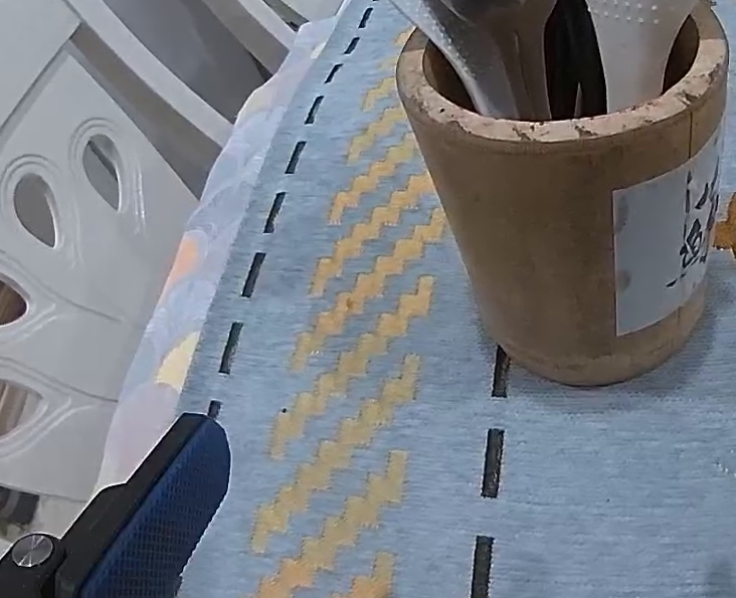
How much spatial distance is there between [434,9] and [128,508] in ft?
0.49

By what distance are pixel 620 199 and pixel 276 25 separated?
1.450 ft

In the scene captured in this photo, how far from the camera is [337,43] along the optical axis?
16.29 inches

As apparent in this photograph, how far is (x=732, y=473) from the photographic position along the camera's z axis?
0.18 metres

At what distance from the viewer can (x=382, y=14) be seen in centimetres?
42.6

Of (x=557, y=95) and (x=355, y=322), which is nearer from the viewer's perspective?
(x=557, y=95)

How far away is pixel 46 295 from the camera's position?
1.123 feet

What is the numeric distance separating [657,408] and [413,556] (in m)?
0.10

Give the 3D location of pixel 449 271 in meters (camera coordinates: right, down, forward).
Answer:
(0.036, -0.012, 0.267)

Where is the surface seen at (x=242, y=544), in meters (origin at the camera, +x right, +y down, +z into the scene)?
(-0.053, 0.097, 0.230)

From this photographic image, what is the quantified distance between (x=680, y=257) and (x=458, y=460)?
107 mm

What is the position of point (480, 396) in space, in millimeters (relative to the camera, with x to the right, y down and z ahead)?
(42, 37, 230)

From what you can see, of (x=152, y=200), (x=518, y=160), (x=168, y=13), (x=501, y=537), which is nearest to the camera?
(x=518, y=160)

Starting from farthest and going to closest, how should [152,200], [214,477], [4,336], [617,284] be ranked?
[152,200] > [4,336] > [617,284] > [214,477]

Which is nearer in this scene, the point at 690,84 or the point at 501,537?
the point at 690,84

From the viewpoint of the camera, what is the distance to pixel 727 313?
20.9 cm

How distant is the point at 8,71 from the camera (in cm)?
31.8

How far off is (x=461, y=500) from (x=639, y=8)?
0.552 feet

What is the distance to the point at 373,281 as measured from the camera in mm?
278

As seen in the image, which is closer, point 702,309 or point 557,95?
point 557,95

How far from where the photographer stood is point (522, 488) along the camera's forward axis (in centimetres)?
20.4

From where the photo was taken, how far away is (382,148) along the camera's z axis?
322 millimetres

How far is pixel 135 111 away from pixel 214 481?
377 mm
